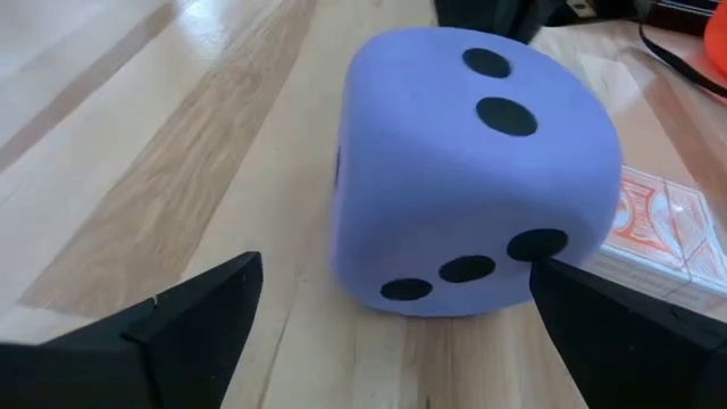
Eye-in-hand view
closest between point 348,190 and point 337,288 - Point 348,190
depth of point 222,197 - 16.7 cm
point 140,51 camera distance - 22.6 cm
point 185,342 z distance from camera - 6.9 cm
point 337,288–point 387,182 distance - 7.0 cm
